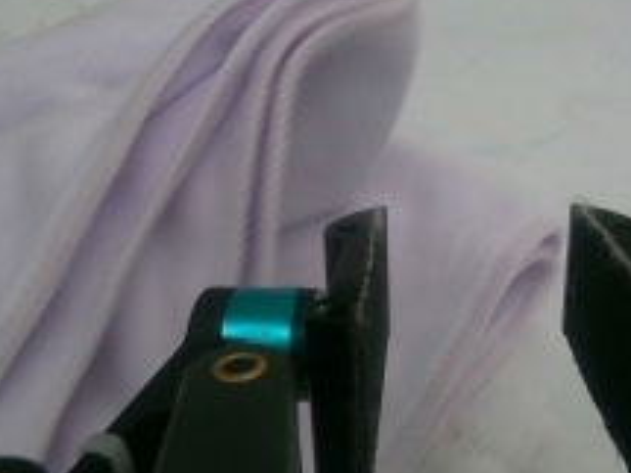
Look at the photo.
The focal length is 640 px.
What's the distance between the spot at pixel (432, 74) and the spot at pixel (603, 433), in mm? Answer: around 149 millimetres
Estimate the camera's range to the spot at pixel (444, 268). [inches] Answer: around 7.0 inches
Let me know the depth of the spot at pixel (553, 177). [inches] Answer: around 8.1 inches
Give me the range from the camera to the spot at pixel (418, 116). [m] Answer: around 0.231 metres
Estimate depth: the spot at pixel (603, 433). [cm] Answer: around 15.1 centimetres
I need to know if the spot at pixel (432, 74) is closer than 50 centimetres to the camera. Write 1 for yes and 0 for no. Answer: 1
